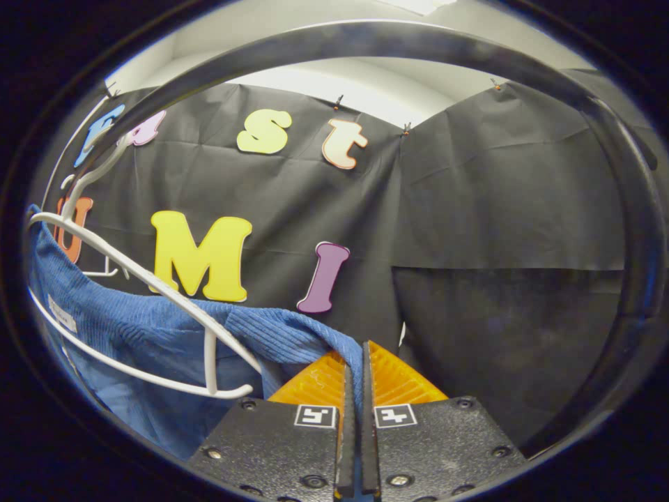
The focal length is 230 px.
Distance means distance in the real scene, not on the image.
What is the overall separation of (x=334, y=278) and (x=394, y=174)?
0.637 m

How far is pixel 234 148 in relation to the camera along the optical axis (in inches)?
25.64

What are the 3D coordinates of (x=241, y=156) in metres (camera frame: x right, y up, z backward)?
(-0.329, 0.369, -0.663)

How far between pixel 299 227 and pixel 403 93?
2.197 metres

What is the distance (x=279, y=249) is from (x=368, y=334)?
0.498 m

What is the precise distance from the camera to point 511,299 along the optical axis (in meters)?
0.437

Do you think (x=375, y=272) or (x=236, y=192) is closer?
(x=236, y=192)

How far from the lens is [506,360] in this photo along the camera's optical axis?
39.4cm

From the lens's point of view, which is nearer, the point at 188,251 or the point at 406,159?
the point at 188,251

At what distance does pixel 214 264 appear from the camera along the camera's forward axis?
0.604 meters

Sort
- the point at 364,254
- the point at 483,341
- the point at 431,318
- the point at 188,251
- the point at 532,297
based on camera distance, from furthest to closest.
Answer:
the point at 364,254
the point at 431,318
the point at 188,251
the point at 483,341
the point at 532,297

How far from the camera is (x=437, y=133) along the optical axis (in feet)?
2.538

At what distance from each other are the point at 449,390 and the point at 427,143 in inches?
43.99

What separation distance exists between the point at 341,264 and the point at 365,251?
0.127m

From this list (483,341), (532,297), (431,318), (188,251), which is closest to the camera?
(532,297)

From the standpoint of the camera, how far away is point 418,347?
0.716 meters

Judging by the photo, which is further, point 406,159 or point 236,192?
point 406,159

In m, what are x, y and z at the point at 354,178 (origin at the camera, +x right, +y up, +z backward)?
(0.077, 0.339, -0.874)

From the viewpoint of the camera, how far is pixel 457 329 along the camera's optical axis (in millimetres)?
574

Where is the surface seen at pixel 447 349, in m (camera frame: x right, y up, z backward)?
(0.357, -0.363, -0.588)

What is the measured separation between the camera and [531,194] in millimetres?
395

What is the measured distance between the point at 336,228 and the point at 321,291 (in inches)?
10.32

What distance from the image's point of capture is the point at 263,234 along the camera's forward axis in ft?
2.240
